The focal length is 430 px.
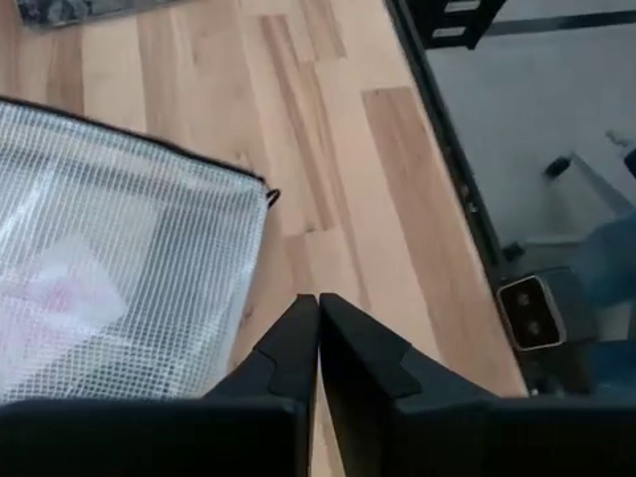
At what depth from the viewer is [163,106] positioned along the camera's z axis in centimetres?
33.3

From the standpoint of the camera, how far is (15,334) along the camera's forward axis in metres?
0.252

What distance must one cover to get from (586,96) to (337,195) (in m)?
1.823

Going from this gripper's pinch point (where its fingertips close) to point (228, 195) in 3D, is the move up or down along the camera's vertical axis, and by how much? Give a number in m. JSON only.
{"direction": "up", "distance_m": 0.050}

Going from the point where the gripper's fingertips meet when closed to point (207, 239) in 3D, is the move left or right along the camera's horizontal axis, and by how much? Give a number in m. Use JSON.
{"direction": "left", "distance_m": 0.077}

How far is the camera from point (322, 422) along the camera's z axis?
0.267 meters

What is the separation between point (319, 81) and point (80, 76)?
196 mm

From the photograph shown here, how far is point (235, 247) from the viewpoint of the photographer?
0.289 m

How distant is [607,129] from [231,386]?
6.601 ft

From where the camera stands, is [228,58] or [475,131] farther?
[475,131]

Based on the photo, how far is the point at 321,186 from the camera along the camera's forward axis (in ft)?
1.077

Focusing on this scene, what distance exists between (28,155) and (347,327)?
29.9 cm

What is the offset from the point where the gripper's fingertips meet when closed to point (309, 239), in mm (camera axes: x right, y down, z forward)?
(-8, -20, 201)

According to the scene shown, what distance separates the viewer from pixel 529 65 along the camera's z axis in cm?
176.8

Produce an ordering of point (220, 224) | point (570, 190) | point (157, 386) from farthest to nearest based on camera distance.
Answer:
point (570, 190) > point (220, 224) > point (157, 386)

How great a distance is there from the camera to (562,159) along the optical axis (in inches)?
61.39

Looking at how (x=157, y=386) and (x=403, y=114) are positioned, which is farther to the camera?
(x=403, y=114)

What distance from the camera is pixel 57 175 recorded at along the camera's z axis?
28.4 centimetres

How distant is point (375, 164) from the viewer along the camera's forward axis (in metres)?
0.343

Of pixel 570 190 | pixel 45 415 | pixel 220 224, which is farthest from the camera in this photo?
pixel 570 190

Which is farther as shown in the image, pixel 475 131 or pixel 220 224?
pixel 475 131

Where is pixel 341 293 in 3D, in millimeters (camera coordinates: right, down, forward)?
(15, 38, 299)

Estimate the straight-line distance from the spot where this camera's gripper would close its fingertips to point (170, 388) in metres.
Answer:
0.187

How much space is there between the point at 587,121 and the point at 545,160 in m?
0.285

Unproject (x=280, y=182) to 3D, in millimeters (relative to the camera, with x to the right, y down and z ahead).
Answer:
(-29, -43, 324)

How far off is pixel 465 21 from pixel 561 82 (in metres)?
1.409

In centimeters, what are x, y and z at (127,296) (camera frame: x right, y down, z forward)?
(-12.3, 3.7, 26.8)
